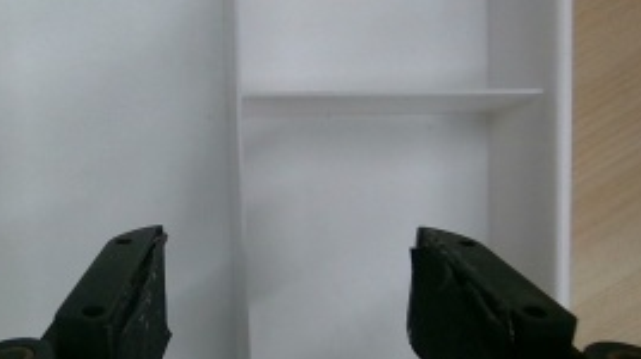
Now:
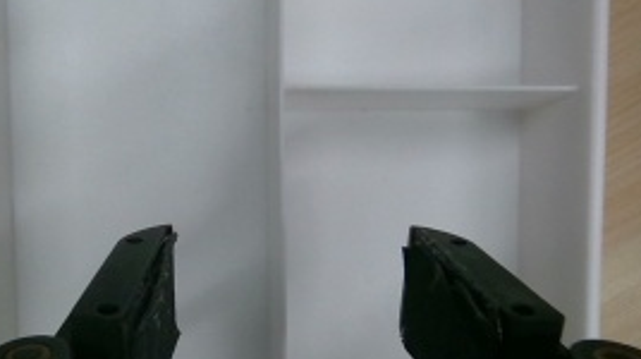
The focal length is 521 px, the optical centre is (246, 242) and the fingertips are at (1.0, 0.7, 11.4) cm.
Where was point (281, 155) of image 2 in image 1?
[240, 163]
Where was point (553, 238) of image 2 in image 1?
[523, 242]
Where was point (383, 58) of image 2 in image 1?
[347, 62]
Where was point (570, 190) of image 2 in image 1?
[538, 194]
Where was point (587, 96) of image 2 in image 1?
[553, 99]
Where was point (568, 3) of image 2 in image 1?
[532, 4]
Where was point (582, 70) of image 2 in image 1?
[547, 73]
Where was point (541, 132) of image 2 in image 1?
[509, 135]
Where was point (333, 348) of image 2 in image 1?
out of view
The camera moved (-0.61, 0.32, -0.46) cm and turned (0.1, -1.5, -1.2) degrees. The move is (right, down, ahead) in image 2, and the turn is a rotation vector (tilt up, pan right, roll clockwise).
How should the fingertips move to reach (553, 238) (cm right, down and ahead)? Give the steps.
Match in image 1: (523, 242)
Lens distortion: small, but there's too little parallax to triangulate reliably
Estimated depth ≈ 13.9 cm
Right of the camera = (x − centre x) × depth ÷ focal length = (553 − 246) × 13.9 ÷ 521 = 8.2 cm
Down from the camera = (y − centre y) × depth ÷ focal length = (238 − 242) × 13.9 ÷ 521 = -0.1 cm
Offset = (right, down, depth) − fingertips = (8.2, -0.1, 13.9) − (1.0, 0.7, 11.4) = (7.2, -0.8, 2.5) cm
Between the fingers? no
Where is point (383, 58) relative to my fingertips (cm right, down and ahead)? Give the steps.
Match in image 1: (347, 62)
Lens distortion: small
Corrected for the turn = (347, 62) rotated by (-0.1, 1.5, 1.2) degrees = (365, 64)
Shift in x = 365 − 383 = -18 px
Pixels from centre = 365 − 246 = 119 px
Depth = (focal length × move right − pixels from centre × move ahead) ÷ shift = (521 × (-0.61) − 119 × (-0.46)) ÷ (-18) = (-317.81 − (-54.74)) ÷ (-18) = -263.07 ÷ (-18) = 14.6 cm
Right of the camera = (x − centre x) × depth ÷ focal length = (383 − 246) × 14.6 ÷ 521 = 3.8 cm
Down from the camera = (y − centre y) × depth ÷ focal length = (58 − 242) × 14.6 ÷ 521 = -5.2 cm
Offset = (right, down, depth) − fingertips = (3.8, -5.2, 14.6) − (1.0, 0.7, 11.4) = (2.8, -5.9, 3.2) cm
Between the fingers? no
